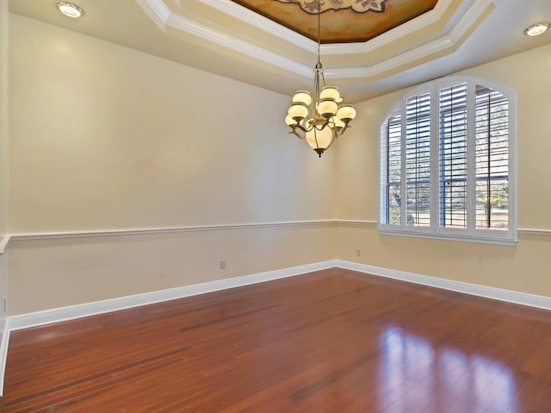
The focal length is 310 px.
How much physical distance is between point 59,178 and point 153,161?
975 mm

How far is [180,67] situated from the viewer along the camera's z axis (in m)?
4.11

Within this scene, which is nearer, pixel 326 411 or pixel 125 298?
pixel 326 411

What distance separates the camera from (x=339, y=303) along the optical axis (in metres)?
3.91

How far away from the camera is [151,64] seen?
3892mm

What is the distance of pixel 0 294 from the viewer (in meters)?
2.61

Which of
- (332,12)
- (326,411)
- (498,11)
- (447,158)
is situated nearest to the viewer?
(326,411)

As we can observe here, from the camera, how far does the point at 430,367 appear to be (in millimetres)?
2381

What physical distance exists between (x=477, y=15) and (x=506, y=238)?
2.62 m

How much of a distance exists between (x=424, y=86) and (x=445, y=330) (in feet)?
11.4

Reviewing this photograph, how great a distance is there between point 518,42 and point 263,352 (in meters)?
4.31

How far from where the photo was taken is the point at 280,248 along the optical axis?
521 cm

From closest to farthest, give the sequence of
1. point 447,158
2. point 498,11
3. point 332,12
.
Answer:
point 498,11, point 332,12, point 447,158

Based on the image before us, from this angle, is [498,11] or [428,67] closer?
[498,11]

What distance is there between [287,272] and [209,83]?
10.4ft

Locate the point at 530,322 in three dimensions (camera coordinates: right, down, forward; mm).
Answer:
(2687, 1221, 3182)

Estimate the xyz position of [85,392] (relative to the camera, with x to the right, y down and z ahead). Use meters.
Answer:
(-1.27, 1.25, 2.17)

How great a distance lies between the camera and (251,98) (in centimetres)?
481

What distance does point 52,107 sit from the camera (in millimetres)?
3298

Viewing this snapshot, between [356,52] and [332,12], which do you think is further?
[356,52]

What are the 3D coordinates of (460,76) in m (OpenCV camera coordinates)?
(2.56, -1.80, 4.20)

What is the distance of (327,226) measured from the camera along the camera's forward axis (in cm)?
592

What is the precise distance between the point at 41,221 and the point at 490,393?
415 cm
